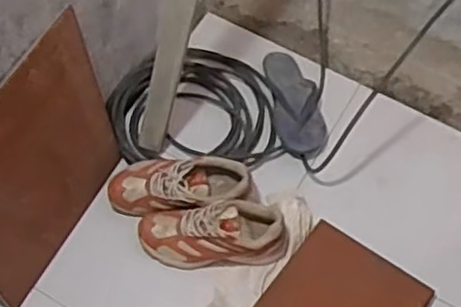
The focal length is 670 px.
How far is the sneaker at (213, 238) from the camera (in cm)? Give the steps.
Opposite edges: (139, 239), (287, 229)
Actual span across the line of sight ≈ 28.0 cm
Span in pixels = √((287 − 139)² + (239 − 229)²) = 148 px
Depth = focal length × actual span / span in pixels = 670 × 28.0 / 148 = 126.8 cm
